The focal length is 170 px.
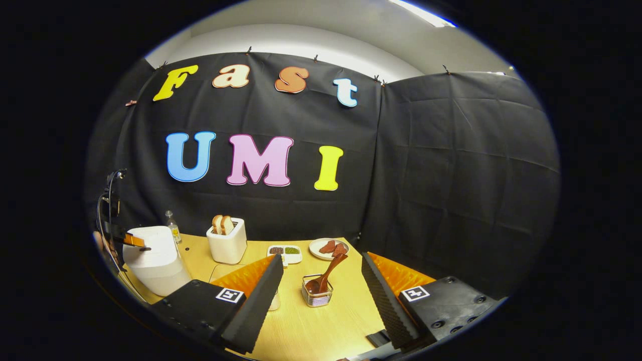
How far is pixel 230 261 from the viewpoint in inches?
19.90

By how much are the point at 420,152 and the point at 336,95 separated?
745 millimetres

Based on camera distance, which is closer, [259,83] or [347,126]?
[259,83]

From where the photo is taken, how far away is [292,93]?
0.867 m

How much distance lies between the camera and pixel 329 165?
1.020 m

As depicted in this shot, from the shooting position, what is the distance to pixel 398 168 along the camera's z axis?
102.6 centimetres

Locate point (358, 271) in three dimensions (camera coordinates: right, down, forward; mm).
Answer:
(153, 412, 573)

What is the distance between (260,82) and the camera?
756 mm

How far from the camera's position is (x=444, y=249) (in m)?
0.668

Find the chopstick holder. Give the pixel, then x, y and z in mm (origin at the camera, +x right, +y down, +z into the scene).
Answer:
[317,297], at (-13, 355, 342)

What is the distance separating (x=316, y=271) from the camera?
1.857 ft

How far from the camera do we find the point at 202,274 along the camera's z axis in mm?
393

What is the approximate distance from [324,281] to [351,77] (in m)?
1.514

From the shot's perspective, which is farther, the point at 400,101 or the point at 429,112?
the point at 400,101

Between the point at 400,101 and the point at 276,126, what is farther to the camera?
the point at 400,101

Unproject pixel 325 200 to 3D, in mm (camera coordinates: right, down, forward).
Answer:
(25, 115, 1032)

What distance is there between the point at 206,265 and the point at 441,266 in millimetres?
1235

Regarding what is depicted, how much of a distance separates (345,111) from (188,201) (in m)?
1.235

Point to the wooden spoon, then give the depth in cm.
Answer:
(328,273), 41.5 cm
